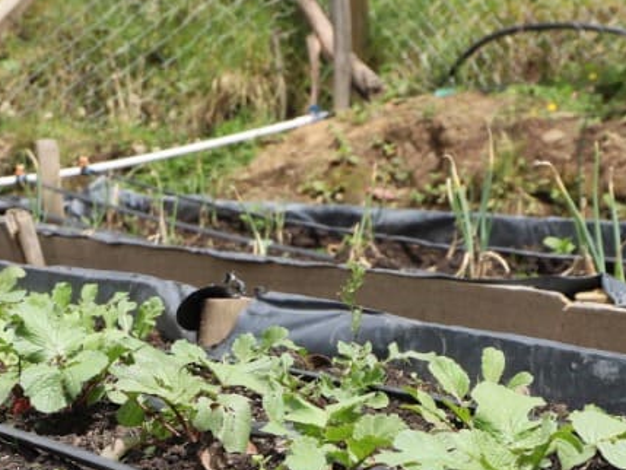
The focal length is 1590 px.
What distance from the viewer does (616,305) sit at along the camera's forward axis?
3786mm

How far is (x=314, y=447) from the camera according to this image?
95.4 inches

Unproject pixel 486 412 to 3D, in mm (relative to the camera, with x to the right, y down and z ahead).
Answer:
(259, 267, 2421)

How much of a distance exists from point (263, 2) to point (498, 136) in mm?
2121

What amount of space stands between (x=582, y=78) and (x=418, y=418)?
432 centimetres

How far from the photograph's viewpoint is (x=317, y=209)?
5.74 metres

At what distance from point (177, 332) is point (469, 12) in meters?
4.60

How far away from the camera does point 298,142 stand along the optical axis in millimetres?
7107

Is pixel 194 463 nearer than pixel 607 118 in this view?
Yes

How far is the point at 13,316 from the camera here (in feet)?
10.8

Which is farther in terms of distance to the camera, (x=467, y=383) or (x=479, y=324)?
(x=479, y=324)

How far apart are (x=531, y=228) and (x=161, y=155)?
2.15 m

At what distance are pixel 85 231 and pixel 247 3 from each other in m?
3.18

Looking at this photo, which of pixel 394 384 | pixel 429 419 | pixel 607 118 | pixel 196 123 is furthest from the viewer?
pixel 196 123

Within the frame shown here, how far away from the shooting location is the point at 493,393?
2439 millimetres

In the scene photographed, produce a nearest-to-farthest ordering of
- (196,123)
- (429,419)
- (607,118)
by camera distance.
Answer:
(429,419) → (607,118) → (196,123)

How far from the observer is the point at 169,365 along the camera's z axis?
9.21 ft

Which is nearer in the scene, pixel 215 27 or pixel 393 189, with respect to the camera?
pixel 393 189

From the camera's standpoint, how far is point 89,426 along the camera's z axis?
9.99 feet

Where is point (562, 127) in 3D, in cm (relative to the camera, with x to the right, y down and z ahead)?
(97, -41, 644)

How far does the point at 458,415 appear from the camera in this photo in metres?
2.62

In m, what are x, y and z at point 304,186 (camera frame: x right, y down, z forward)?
(-0.04, -0.21, 6.81)

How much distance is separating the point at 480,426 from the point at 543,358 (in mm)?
837
